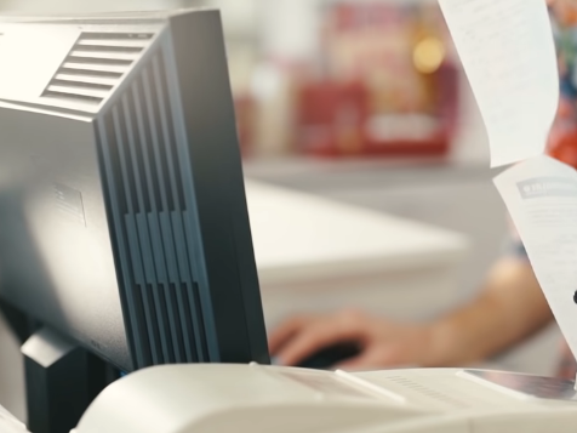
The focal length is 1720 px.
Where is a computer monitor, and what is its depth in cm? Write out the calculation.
Position in the image: (107, 181)
Edges: (23, 17), (198, 359)
Size in pixels = sqrt((198 - 23)^2 + (359 - 17)^2) = 384 px
Actual size ≈ 22.5 cm
Depth = focal length * actual size / size in pixels = 1720 * 22.5 / 384 = 100.8 cm
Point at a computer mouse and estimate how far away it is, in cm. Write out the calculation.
Position in the image: (331, 355)
Edges: (297, 366), (361, 347)
Size in pixels = sqrt((361 - 297)^2 + (366 - 347)^2) = 67 px
Actual size ≈ 6.8 cm
Depth = focal length * actual size / size in pixels = 1720 * 6.8 / 67 = 174.6 cm
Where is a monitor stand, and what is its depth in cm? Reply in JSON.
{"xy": [60, 383], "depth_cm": 114.5}
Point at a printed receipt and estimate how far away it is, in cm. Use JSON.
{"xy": [567, 257], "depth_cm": 101.4}
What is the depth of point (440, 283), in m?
2.152
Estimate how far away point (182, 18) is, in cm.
94.8
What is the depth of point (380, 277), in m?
2.086
